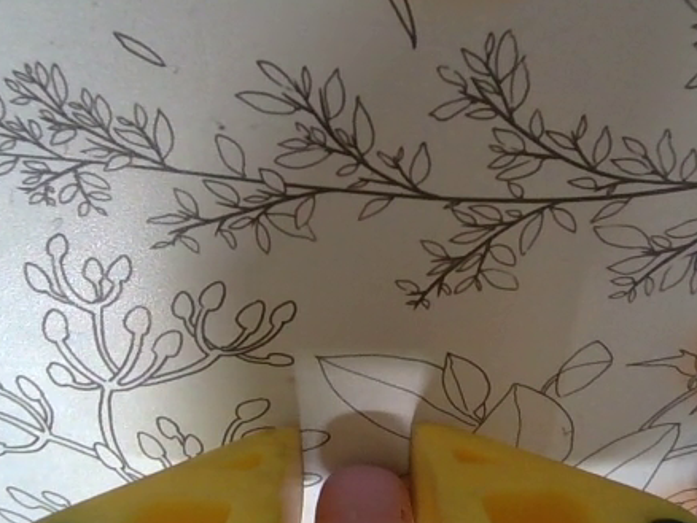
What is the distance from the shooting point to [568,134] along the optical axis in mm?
69

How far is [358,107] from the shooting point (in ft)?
0.22

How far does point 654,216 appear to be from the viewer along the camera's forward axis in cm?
7.4

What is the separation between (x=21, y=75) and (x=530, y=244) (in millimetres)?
62

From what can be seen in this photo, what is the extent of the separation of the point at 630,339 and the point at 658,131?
29mm

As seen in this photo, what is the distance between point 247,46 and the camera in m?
0.07

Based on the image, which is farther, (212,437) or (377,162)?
(212,437)

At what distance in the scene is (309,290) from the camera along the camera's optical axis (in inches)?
3.16

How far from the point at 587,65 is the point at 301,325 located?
0.154ft

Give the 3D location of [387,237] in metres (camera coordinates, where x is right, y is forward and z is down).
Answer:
(0.005, 0.076, -0.003)

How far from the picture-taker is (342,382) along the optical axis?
8.8 centimetres

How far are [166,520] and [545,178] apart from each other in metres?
0.06

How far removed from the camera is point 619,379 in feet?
0.28

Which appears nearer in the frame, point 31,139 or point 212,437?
point 31,139

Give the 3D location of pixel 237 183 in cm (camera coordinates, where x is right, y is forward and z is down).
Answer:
(-1.3, 7.3, -0.9)

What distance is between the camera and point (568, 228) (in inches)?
2.96

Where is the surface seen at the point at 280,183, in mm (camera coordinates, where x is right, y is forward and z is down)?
(-8, 73, -9)

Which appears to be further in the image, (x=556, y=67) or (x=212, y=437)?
(x=212, y=437)

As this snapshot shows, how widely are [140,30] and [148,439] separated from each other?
5.9 cm

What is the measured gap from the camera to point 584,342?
84 millimetres
